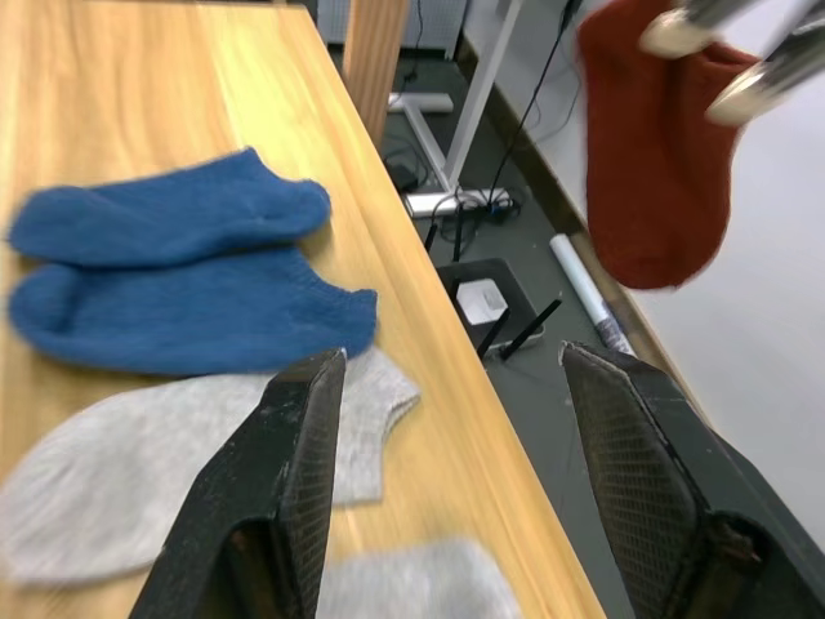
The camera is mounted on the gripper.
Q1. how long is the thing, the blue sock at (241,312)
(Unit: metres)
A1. Around 0.180 metres

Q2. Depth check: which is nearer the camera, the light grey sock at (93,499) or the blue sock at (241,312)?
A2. The light grey sock

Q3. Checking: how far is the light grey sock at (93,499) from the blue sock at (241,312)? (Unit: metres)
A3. Around 0.115 metres

